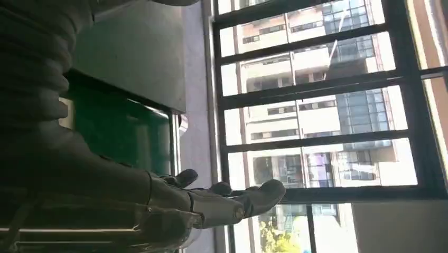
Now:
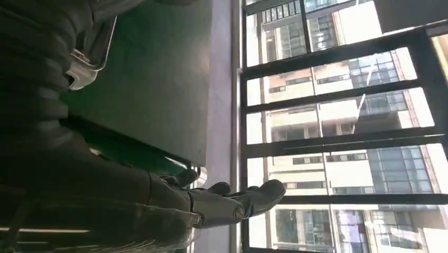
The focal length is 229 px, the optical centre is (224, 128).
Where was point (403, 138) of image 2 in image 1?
[368, 82]
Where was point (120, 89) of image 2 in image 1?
[91, 33]
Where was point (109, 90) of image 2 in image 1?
[81, 34]
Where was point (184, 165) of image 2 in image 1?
[165, 114]
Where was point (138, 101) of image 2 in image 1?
[112, 47]
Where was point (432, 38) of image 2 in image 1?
out of view
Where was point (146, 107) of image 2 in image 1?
[121, 53]
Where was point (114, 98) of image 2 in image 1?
[88, 43]
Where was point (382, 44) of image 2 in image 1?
out of view
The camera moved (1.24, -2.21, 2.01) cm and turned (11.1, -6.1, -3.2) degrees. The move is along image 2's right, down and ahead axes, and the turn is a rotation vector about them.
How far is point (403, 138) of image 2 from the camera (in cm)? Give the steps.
Match in image 1: (368, 82)
Lens distortion: small
Without the rotation = (368, 82) rotated by (-11.1, 6.1, 3.2) degrees = (403, 134)
Parallax in y = 134 − 138 = -4 px, too small to triangulate
Depth by eye ≈ 207.9 cm
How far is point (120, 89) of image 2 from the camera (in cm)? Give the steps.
Match in image 1: (91, 33)
Lens distortion: small
Without the rotation = (91, 33) rotated by (-11.1, 6.1, 3.2) degrees = (132, 79)
Parallax in x = 132 − 120 = 12 px
Pixels from centre = 132 − 224 = -92 px
Depth = (focal length × move right − pixels from centre × move ahead) / parallax = (229 × 1.24 − (-92) × 2.01) / 12 = (283.96 − (-184.92)) / 12 = 468.88 / 12 = 39.1 cm
